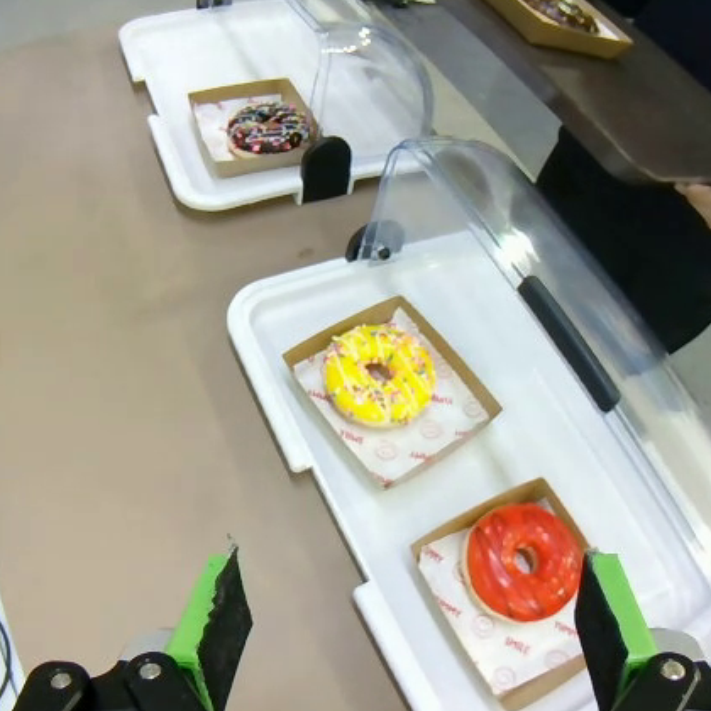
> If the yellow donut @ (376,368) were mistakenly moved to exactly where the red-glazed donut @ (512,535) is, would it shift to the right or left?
right
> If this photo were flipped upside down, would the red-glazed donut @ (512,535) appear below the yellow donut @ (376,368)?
no
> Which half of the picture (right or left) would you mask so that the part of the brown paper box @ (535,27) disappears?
right
